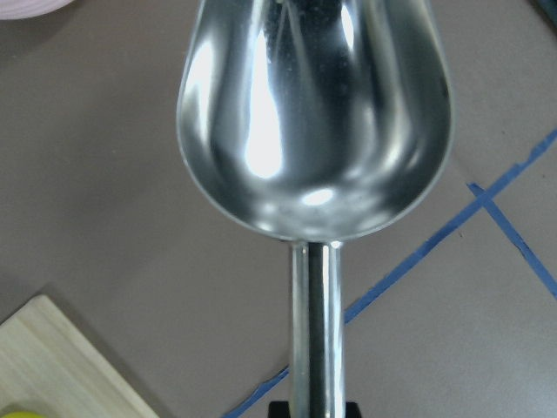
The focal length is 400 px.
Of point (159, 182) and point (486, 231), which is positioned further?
point (486, 231)

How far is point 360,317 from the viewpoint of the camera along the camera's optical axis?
0.355 metres

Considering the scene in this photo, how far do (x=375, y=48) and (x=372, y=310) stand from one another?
0.835 feet

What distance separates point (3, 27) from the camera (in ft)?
1.061

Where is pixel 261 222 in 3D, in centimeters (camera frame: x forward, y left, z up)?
(14.7, 0.7, -0.5)

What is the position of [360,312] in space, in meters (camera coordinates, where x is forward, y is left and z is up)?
(0.355, -0.071, -0.092)

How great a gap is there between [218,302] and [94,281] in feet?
0.343

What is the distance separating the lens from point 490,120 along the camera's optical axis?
1.187 ft

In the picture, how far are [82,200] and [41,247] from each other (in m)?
0.051

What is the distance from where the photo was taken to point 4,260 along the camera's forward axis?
1.078ft

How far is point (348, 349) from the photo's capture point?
13.96 inches

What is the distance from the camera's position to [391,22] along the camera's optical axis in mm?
160

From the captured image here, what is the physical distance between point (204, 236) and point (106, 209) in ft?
0.273

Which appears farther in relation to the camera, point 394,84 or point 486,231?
point 486,231

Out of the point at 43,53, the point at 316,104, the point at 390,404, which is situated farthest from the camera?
the point at 390,404

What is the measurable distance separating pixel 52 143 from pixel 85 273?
0.361 feet

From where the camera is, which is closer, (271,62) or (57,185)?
(271,62)

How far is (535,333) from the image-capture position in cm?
36.9

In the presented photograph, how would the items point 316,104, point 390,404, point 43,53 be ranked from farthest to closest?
point 390,404
point 43,53
point 316,104

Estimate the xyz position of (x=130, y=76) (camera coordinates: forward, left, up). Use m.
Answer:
(0.333, 0.123, 0.109)

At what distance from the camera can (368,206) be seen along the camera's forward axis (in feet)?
0.487

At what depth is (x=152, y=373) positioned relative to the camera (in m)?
0.340

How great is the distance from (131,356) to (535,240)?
37.2 cm
